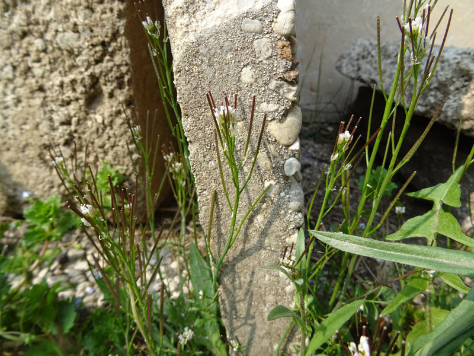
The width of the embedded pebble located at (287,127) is 0.6 inches.
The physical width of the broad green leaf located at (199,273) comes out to 0.6 inches.
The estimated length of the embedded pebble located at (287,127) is 0.9 inches.
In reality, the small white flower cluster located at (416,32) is 0.5 inches wide.
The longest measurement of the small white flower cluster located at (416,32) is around 0.7 inches.
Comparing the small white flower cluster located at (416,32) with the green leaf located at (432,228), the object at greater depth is the green leaf.
